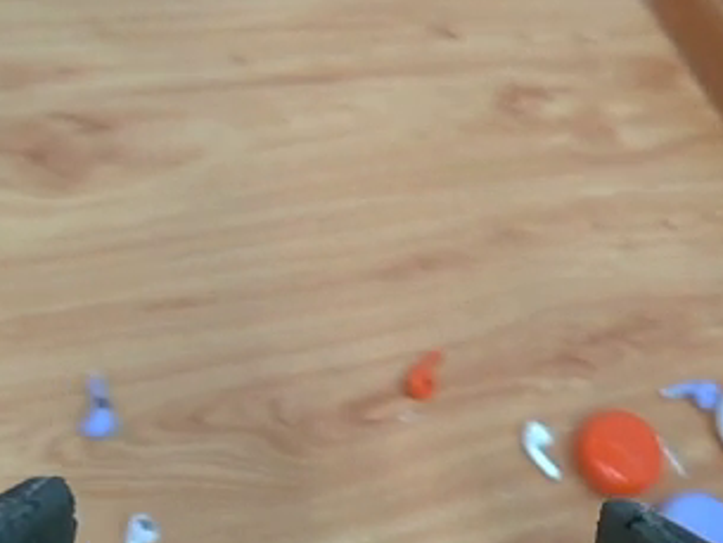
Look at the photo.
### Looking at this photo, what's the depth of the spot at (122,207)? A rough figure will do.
52 cm

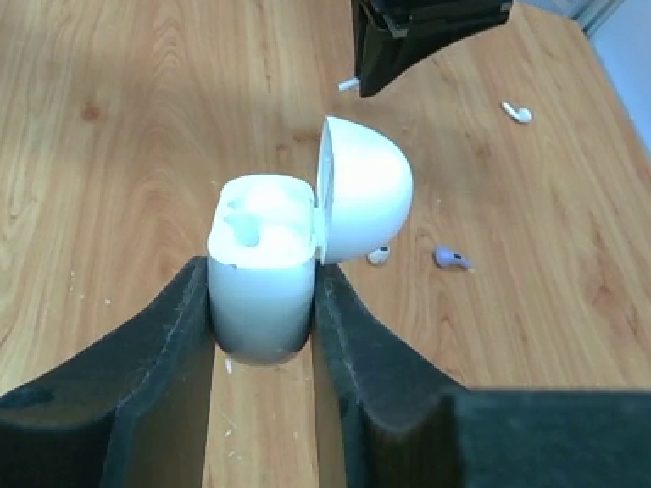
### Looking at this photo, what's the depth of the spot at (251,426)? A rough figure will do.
37 cm

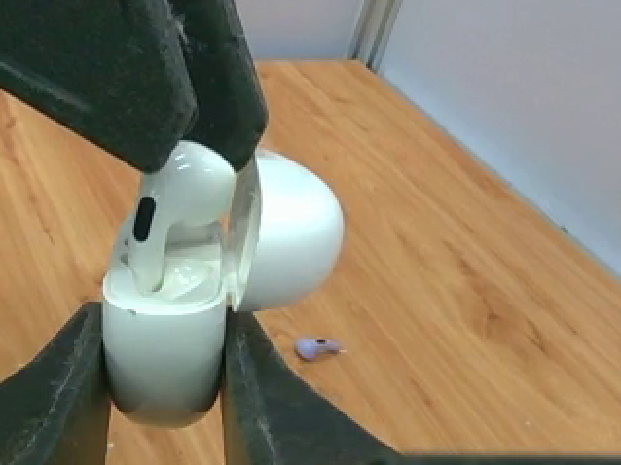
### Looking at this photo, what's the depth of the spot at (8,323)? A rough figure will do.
45 cm

